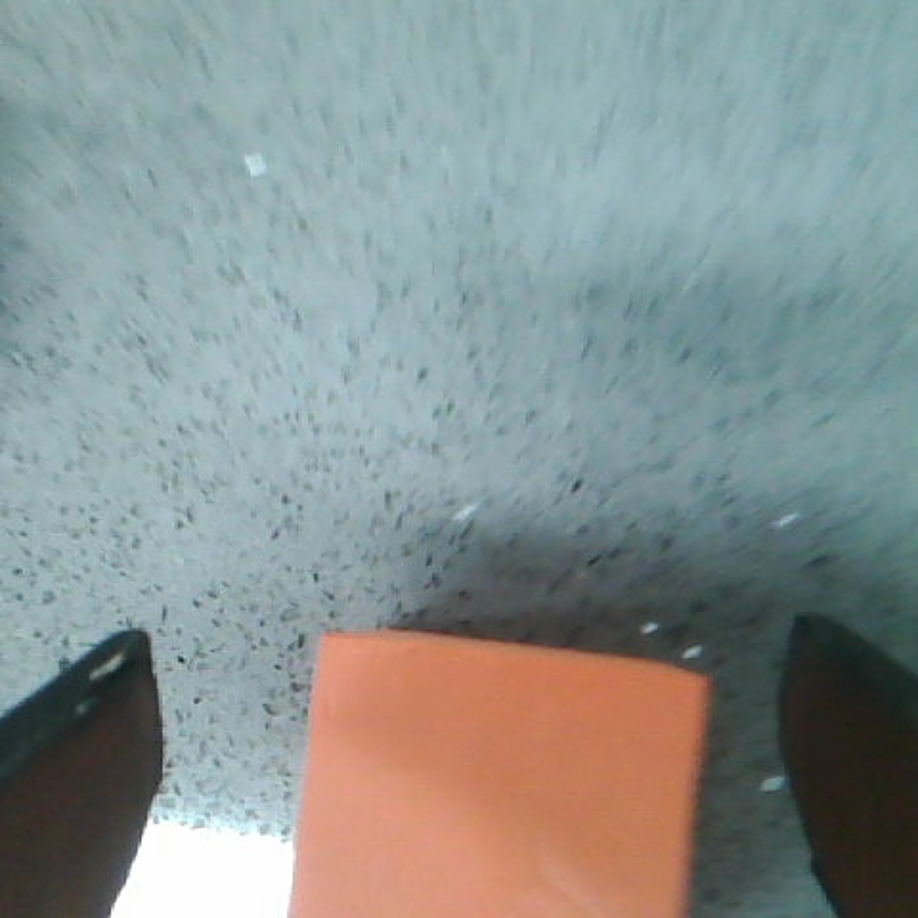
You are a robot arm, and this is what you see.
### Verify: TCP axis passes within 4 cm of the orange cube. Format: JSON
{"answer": true}

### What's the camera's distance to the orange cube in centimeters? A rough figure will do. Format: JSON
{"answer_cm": 14}

